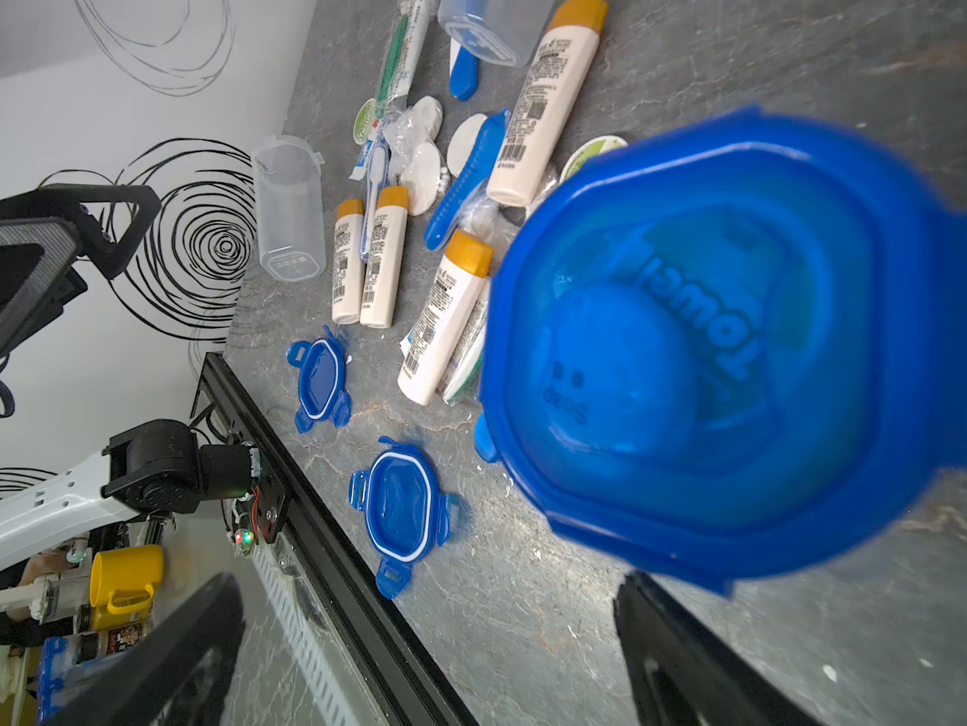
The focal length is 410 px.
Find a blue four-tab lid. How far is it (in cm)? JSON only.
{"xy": [738, 374], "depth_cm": 7.0}
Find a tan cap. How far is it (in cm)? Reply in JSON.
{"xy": [351, 207], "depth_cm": 41.6}
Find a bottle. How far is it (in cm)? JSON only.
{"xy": [564, 54], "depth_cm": 25.3}
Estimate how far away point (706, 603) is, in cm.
18.6
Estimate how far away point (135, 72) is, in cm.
56.9
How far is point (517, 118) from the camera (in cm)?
26.9
